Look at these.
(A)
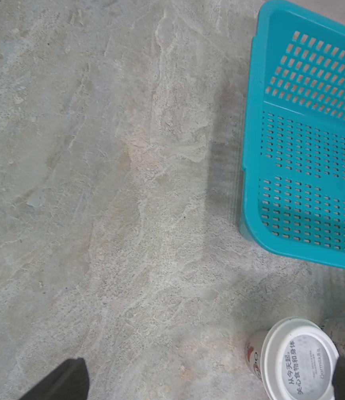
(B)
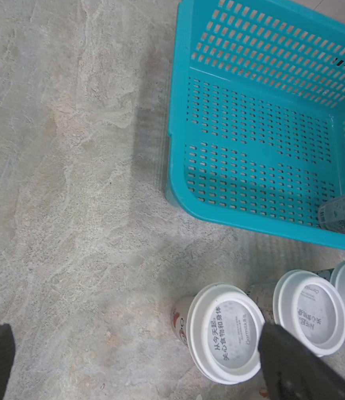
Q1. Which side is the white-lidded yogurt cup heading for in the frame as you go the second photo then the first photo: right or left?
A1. right

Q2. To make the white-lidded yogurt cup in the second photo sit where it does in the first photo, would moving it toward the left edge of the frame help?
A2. no

